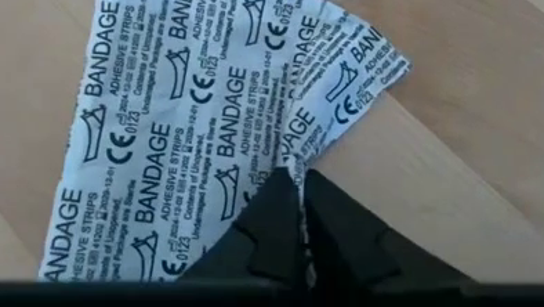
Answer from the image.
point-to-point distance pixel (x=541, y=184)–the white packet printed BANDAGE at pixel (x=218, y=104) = 79 mm
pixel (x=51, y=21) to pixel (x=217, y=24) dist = 46 mm
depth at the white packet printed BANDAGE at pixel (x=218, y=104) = 109 mm
